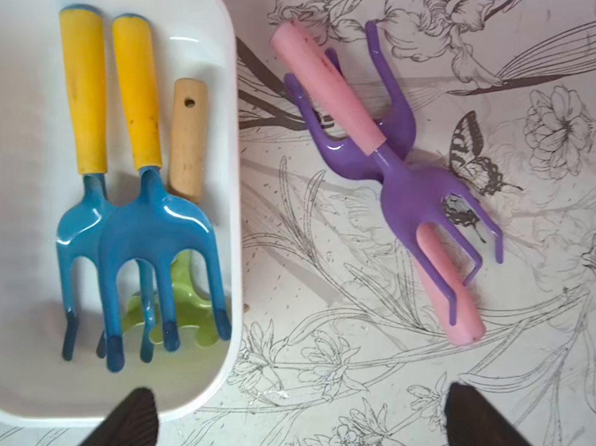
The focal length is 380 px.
Give the two-axis move, ignoring depth, that centers the gripper on the pink handle located at (294, 44).
[A] left: 1 centimetre, down: 6 centimetres [B] left: 1 centimetre, up: 6 centimetres
B
remaining gripper advance to the pink handle located at (294, 44)?
[A] 13 centimetres [B] 20 centimetres
B
